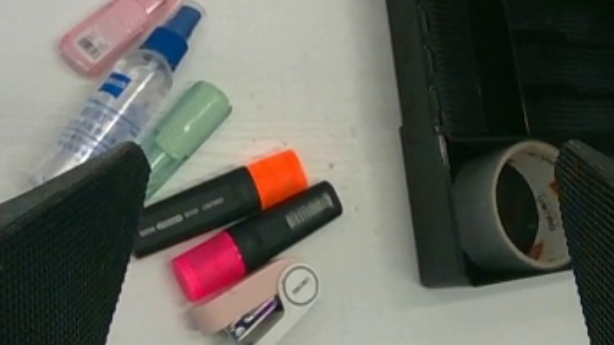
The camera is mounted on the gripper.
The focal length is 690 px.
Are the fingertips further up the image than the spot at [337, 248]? Yes.
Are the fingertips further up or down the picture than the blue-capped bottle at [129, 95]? Down.
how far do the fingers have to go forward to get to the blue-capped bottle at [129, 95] 15.1 centimetres.
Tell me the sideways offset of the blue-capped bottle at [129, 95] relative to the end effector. Left: 12.1 centimetres.
